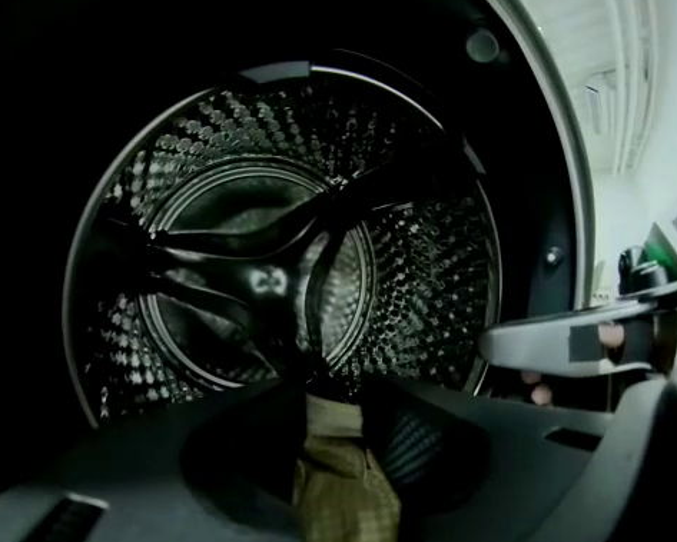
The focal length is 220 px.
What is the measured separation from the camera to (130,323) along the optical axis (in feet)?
0.888

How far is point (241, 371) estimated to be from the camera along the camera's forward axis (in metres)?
0.381

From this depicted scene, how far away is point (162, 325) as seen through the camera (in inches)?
12.55

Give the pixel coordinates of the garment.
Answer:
(347,515)

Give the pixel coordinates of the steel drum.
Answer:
(286, 272)

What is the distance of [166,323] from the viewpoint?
32.4 cm
